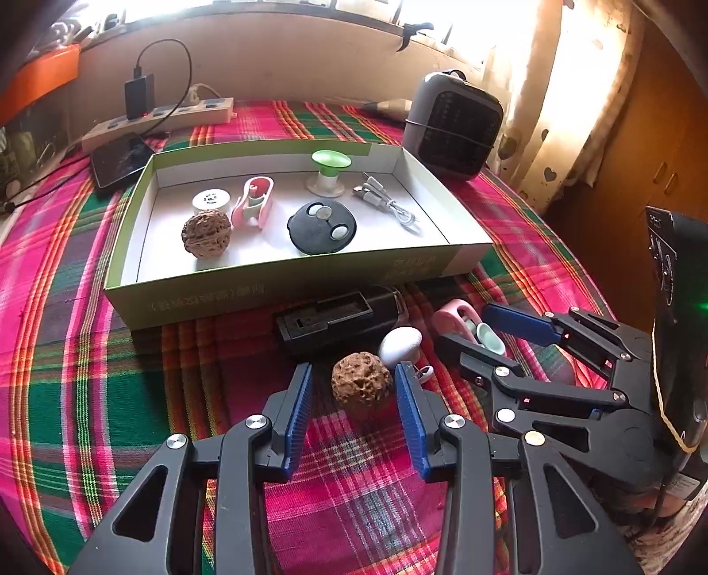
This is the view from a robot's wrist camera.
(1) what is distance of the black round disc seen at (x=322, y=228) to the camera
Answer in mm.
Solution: Roughly 167 mm.
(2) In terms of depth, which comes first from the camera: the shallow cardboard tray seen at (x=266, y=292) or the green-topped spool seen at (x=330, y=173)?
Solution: The shallow cardboard tray.
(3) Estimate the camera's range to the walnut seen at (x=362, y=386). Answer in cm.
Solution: I'd say 10.9 cm.
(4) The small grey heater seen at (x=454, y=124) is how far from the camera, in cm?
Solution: Roughly 25.0 cm from the viewpoint.
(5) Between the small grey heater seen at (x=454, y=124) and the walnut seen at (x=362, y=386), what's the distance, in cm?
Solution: Just about 29.7 cm.
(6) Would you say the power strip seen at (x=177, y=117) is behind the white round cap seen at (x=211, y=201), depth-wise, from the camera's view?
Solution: yes
